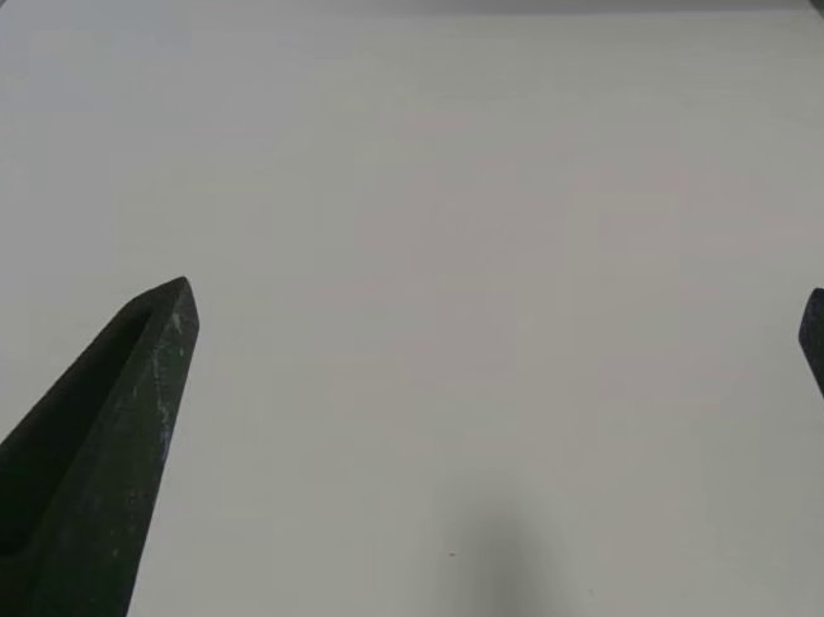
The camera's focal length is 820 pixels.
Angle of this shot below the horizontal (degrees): 43 degrees
